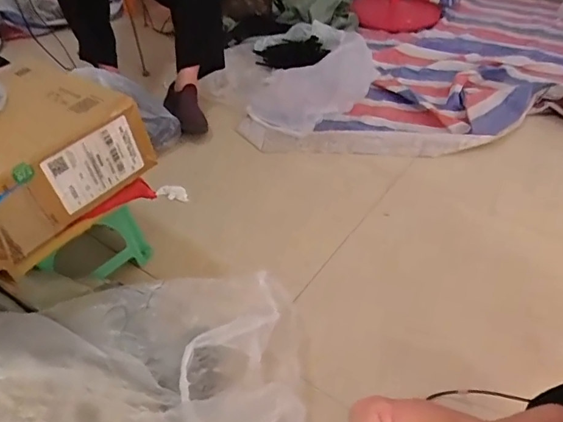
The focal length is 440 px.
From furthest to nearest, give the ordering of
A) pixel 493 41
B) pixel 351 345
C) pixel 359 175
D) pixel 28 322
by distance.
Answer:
pixel 493 41, pixel 359 175, pixel 351 345, pixel 28 322

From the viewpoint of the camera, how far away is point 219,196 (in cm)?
116.1

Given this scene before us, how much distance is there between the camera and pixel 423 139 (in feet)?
4.167

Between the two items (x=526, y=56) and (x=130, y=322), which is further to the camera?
(x=526, y=56)

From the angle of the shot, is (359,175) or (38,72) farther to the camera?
(359,175)

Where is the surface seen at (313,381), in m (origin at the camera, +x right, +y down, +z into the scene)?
(0.055, 0.295, 0.764)

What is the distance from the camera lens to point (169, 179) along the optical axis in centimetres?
117.4

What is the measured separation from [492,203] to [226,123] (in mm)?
779

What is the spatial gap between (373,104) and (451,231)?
1.829ft

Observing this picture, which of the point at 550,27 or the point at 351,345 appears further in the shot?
the point at 550,27

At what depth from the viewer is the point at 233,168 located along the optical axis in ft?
4.018

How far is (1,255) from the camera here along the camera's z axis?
0.650 m

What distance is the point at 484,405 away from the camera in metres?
0.714

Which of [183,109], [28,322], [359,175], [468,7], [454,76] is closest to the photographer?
[28,322]

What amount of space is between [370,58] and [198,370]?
4.174 feet

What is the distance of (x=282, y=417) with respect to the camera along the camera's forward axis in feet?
2.111

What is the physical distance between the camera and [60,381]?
0.604 m

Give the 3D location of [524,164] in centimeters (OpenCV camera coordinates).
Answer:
(65.9, -12.7, 119.9)

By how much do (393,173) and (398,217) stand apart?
0.159 m

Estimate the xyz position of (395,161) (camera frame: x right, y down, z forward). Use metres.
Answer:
(0.315, -0.138, 1.223)

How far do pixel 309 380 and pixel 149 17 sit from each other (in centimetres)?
173.3

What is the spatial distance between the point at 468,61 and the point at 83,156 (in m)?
1.417

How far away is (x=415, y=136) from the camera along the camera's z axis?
1.290 meters
